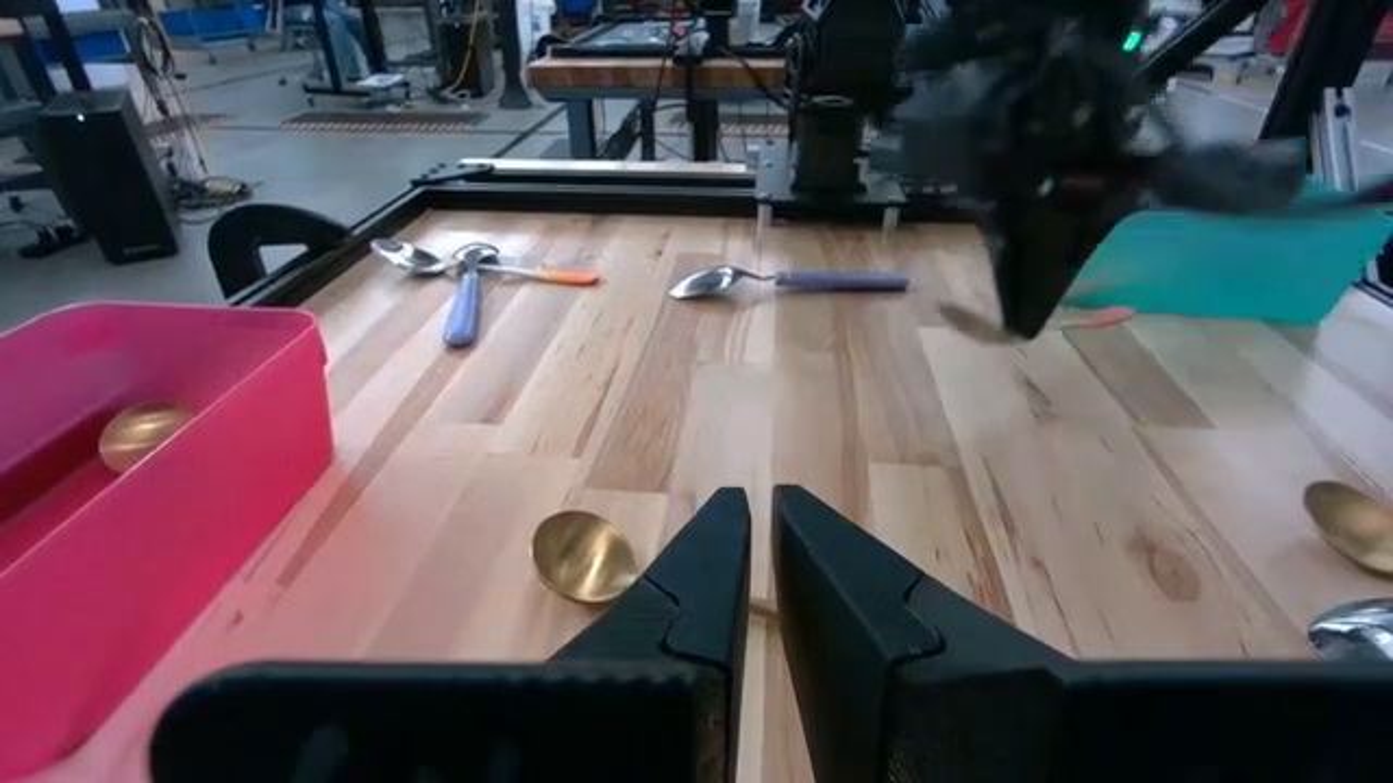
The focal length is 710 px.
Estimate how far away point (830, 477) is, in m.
0.311
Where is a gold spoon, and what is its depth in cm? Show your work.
Location: (582, 551)
Edge pixels: (552, 588), (614, 526)
Span in pixels = sqrt((614 - 552)**2 + (588 - 526)**2) = 88 px
Physical span ~ 3.1 cm
Distance = focal length * physical span / span in pixels = 710 * 3.1 / 88 = 25.0 cm
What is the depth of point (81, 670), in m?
0.201
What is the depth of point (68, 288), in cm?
257.5
